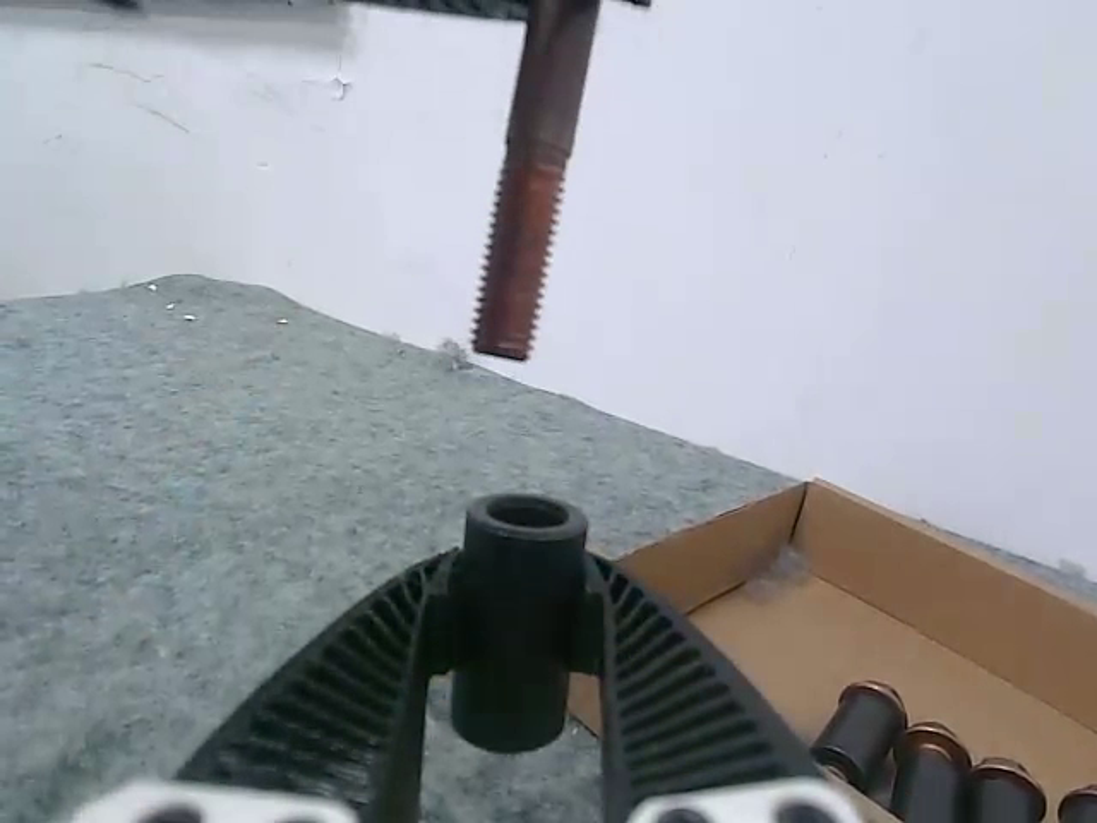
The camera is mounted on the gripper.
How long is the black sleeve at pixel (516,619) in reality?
approx. 40 mm

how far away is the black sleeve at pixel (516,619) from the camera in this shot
approx. 114 mm

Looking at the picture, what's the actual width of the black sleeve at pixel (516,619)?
approx. 20 mm

